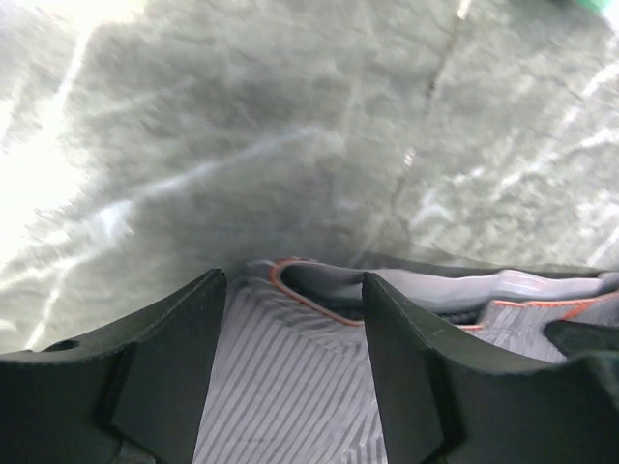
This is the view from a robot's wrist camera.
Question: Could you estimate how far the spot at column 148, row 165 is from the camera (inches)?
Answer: 5.2 in.

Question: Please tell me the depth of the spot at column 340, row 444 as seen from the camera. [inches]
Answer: 8.5 in.

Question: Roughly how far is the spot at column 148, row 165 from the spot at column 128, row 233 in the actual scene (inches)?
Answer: 1.0 in.

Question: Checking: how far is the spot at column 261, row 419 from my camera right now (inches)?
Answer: 7.5 in.

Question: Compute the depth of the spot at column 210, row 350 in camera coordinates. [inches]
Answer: 5.1 in.

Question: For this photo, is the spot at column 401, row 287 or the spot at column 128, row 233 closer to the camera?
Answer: The spot at column 128, row 233.

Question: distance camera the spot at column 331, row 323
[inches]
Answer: 7.1 in.

